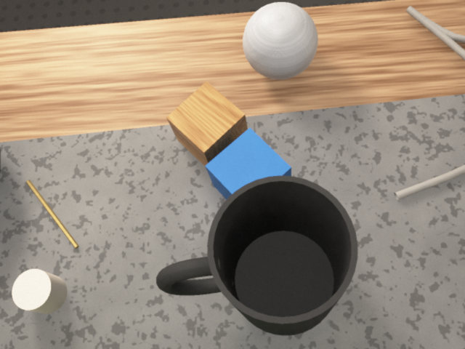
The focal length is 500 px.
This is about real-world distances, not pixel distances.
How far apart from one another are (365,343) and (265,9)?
9.39 inches

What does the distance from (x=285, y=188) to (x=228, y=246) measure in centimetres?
5.5

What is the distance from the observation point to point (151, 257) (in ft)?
1.162

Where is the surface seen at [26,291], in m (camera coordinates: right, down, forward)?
(-0.137, 0.078, 0.328)

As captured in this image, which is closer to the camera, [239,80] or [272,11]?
[272,11]

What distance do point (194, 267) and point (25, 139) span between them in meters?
0.221

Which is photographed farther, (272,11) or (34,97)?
(34,97)

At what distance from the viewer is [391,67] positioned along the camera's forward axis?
1.277 ft

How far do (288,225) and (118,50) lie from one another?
216 mm

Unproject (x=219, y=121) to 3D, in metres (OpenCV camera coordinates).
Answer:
(-0.009, -0.037, 0.343)

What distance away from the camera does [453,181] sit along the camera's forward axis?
0.350m

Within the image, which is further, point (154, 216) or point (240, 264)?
point (154, 216)

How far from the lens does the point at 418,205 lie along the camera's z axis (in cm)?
34.7

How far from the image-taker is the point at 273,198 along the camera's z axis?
0.278 m

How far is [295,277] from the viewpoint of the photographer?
33.4 cm

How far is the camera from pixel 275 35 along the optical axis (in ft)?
1.140

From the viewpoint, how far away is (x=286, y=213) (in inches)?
12.00
